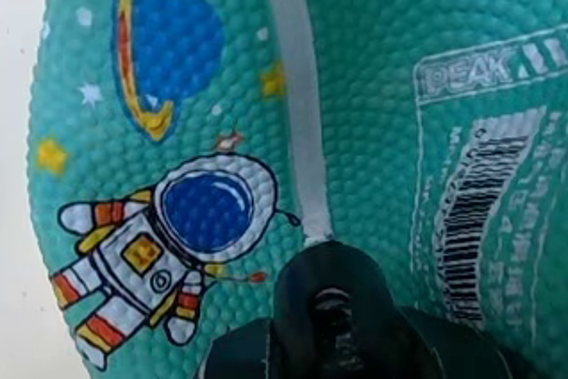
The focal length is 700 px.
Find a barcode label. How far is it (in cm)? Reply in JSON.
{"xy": [501, 142], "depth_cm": 9.2}
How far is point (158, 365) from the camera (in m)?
0.106
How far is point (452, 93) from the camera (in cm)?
9.8
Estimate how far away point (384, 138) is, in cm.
10.4
